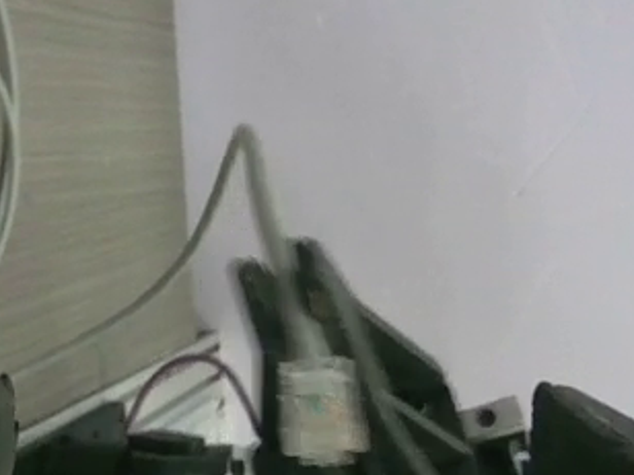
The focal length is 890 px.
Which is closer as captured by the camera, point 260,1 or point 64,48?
point 64,48

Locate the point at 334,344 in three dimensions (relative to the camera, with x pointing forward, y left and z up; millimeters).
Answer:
(183, -3, -22)

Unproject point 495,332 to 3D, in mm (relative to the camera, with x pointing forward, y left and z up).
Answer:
(823, -163, -88)

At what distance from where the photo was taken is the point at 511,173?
806 mm

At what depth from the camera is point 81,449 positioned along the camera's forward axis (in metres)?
0.607

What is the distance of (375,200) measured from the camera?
83.9 cm

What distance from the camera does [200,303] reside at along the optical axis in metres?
0.892

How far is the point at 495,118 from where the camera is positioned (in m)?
0.805

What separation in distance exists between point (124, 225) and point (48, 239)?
11.1 centimetres

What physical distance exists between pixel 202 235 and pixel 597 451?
0.771 m

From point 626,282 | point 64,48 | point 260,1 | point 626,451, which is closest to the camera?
point 626,451

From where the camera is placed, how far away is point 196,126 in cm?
87.3

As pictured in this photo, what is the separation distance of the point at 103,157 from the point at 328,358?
0.568 metres

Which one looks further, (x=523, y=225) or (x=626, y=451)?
(x=523, y=225)

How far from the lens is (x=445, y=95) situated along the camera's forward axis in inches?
32.05

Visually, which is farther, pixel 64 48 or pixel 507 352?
pixel 507 352

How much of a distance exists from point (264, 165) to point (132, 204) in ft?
0.504

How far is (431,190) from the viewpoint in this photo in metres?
0.825

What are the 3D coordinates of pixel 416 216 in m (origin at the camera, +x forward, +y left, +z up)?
(0.831, -0.092, 0.018)

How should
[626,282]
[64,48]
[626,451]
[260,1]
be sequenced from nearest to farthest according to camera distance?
1. [626,451]
2. [64,48]
3. [626,282]
4. [260,1]

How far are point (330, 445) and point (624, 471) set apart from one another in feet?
0.273

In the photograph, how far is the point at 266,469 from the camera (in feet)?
0.782

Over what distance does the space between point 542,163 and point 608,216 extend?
0.074 meters
